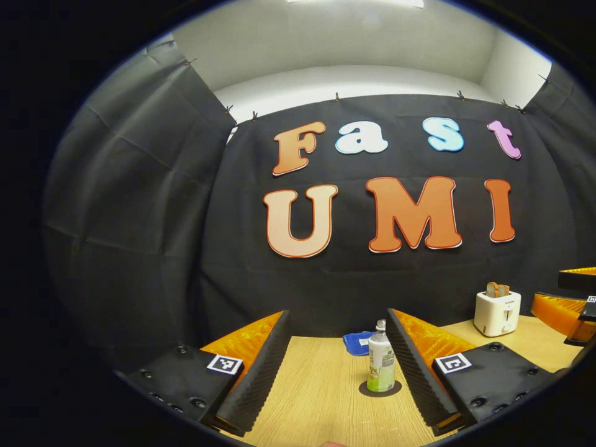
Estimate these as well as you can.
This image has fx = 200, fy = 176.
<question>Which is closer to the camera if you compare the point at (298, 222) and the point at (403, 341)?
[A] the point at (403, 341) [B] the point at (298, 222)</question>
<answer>[A] the point at (403, 341)</answer>
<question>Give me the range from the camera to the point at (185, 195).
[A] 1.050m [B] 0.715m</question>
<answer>[B] 0.715m</answer>
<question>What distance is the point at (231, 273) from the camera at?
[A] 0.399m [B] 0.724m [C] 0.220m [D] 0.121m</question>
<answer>[B] 0.724m</answer>
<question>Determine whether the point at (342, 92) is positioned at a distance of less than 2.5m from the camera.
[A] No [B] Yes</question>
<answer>[B] Yes</answer>
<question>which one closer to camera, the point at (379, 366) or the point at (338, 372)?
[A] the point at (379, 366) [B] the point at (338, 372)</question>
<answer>[A] the point at (379, 366)</answer>
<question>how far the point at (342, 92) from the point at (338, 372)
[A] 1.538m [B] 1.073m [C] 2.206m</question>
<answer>[A] 1.538m</answer>
